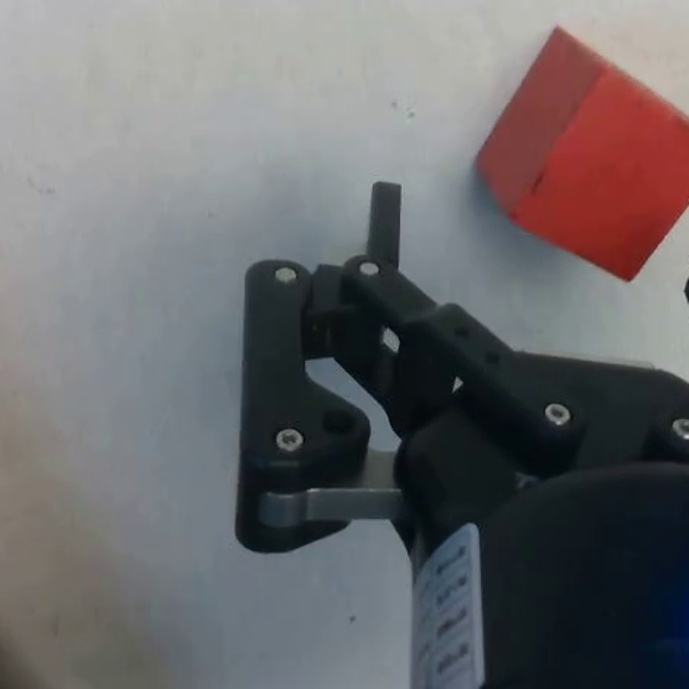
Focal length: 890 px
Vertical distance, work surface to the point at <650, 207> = 5.6 centimetres
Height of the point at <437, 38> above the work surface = 0.0 centimetres
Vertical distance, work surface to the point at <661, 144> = 5.6 centimetres
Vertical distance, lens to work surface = 28.3 centimetres
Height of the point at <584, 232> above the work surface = 5.6 centimetres
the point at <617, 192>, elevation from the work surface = 5.6 centimetres
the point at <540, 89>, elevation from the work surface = 2.1 centimetres
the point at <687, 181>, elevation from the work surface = 5.6 centimetres
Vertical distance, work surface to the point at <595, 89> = 5.7 centimetres
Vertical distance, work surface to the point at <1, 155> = 0.0 centimetres
